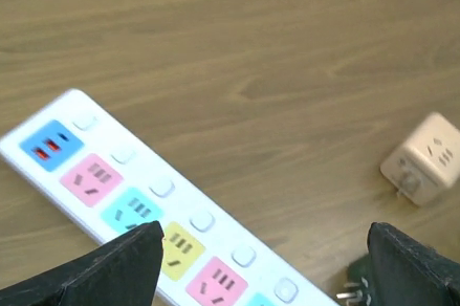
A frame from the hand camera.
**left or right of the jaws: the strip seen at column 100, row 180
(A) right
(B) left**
B

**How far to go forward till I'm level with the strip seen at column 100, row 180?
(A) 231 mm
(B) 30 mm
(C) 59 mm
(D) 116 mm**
D

